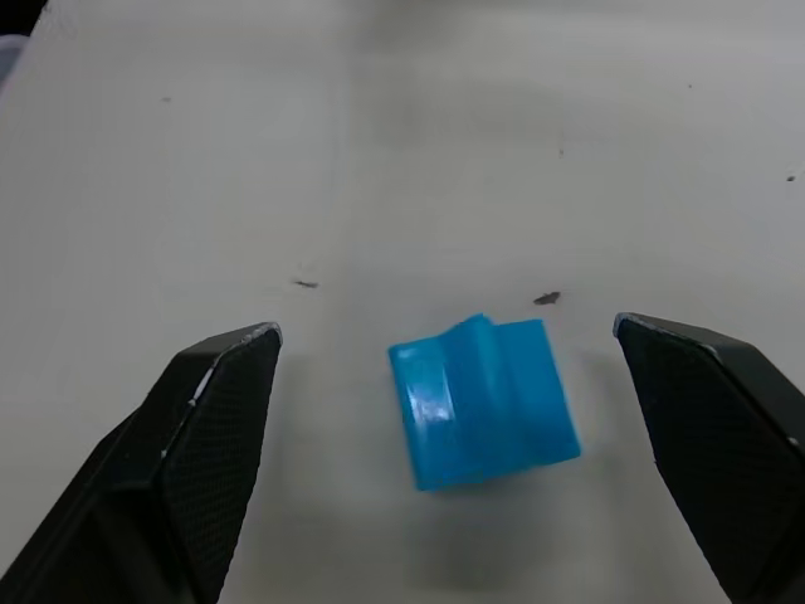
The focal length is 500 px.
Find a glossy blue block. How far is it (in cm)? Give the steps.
Position in the image: (484, 400)
Edge pixels: (403, 419), (559, 378)
Size in pixels = sqrt((559 - 403)^2 + (419 - 378)^2) = 161 px
Physical size ≈ 3.1 cm
Distance from the camera = focal length * physical size / size in pixels = 500 * 3.1 / 161 = 9.6 cm
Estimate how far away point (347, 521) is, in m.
0.096
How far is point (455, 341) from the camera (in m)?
0.098
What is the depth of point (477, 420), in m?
0.091
